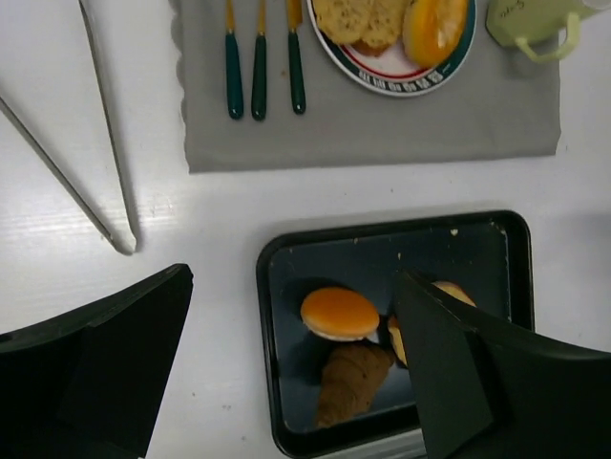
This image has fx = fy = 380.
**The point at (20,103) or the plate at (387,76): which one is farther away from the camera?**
the plate at (387,76)

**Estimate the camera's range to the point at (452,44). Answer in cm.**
~39.3cm

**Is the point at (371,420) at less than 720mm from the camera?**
yep

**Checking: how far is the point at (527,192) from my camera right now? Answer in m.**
~0.483m

